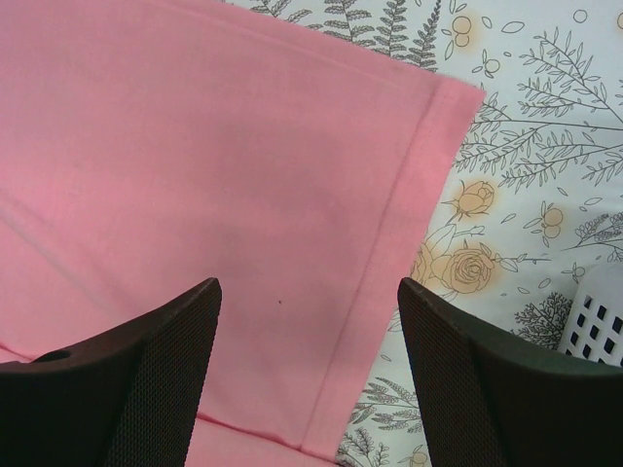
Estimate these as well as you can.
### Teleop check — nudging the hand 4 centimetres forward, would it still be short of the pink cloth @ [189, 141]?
Yes

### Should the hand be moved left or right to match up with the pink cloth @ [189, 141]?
left

